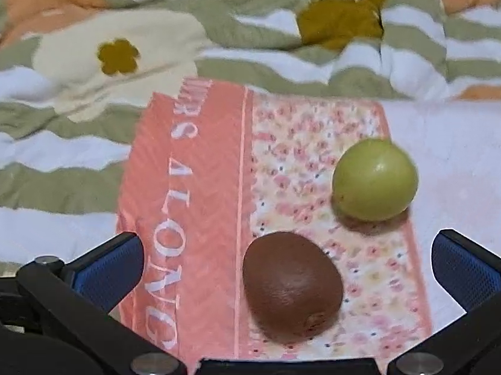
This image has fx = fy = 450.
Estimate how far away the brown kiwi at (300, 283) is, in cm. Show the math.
True span ~ 5.1 cm
Endpoints: (246, 300), (339, 272)
Apparent span = sqrt((339 - 246)**2 + (300 - 272)**2) = 97 px
Distance from the camera = focal length * true span / apparent span = 450 * 5.1 / 97 = 23.7 cm
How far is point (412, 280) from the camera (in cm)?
26.4
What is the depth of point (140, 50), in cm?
66.4
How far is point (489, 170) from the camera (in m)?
0.330
